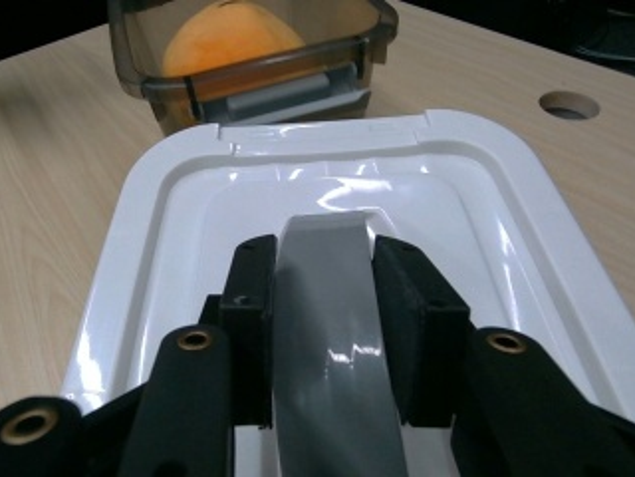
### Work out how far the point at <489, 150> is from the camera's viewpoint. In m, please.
0.180 metres

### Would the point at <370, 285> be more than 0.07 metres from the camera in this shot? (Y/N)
Y

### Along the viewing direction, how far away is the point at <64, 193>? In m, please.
0.356 metres

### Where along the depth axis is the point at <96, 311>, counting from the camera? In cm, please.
12.4 centimetres

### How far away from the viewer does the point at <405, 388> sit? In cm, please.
7.8 centimetres

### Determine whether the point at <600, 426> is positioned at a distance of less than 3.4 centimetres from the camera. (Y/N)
N

